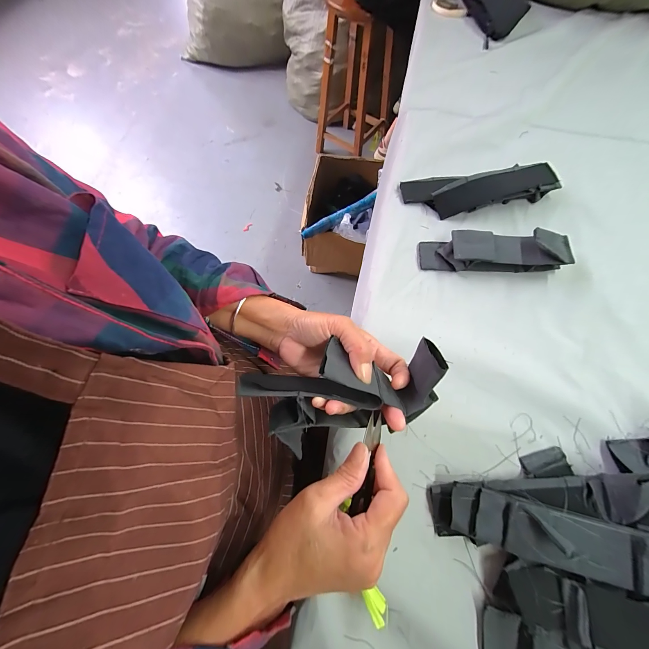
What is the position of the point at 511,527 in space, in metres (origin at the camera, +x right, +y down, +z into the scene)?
(0.173, 0.187, 0.258)

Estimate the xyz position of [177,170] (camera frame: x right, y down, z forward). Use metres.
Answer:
(-0.784, -0.821, 1.488)

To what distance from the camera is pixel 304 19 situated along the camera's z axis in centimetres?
133.0

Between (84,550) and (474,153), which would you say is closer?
(84,550)

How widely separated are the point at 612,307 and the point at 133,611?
56.7 cm

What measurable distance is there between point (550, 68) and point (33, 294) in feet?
2.859

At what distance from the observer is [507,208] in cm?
43.6

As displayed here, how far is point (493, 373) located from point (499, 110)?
492 millimetres

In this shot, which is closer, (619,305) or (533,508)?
(533,508)

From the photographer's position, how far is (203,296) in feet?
0.934

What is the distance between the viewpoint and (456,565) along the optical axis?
26.9 centimetres

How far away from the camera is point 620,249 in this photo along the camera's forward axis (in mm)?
407

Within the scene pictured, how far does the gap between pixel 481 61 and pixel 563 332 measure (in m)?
0.584

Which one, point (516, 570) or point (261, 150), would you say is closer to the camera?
point (516, 570)

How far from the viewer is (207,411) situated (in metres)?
0.201

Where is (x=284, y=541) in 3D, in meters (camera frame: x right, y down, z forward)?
(-0.027, 0.149, 0.191)

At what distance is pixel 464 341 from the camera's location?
1.135 ft

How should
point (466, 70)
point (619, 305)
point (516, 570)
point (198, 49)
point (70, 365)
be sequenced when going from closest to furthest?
point (70, 365)
point (516, 570)
point (619, 305)
point (466, 70)
point (198, 49)

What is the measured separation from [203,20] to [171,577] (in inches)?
95.15

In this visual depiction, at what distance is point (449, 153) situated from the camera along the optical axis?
46.2 centimetres

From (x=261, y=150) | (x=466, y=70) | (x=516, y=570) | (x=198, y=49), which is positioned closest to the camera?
(x=516, y=570)

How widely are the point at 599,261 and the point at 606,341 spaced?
129 millimetres

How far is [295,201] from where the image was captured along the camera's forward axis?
1.379 meters
